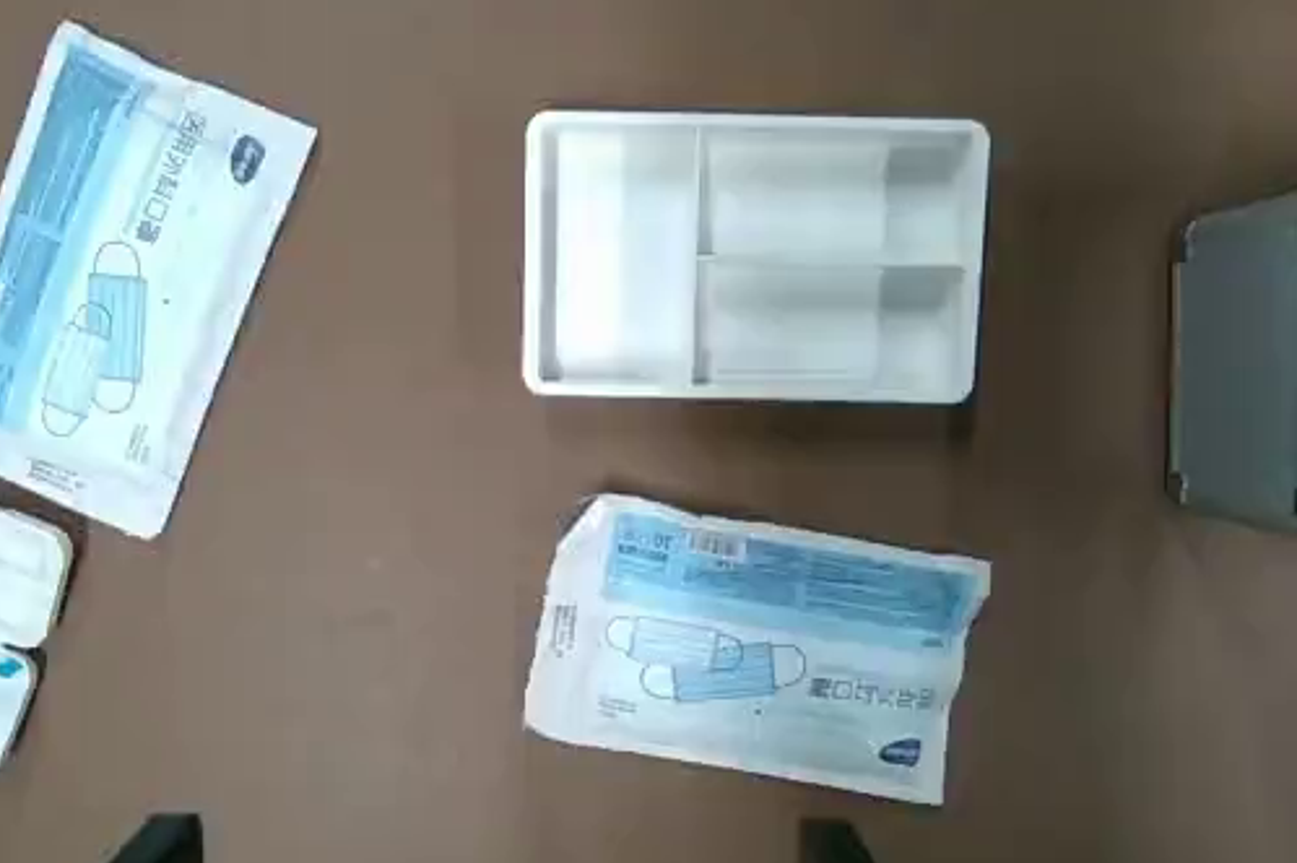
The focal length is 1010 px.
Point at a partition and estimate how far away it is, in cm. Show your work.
Location: (757, 258)
Edges: (526, 250), (981, 263)
Apparent span = √((981 - 526)² + (263 - 250)²) = 455 px
Real span ≈ 23.6 cm
Depth = focal length × real span / apparent span = 1010 × 23.6 / 455 = 52.4 cm
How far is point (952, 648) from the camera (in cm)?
56.9
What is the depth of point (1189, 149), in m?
0.541
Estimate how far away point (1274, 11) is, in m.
0.532
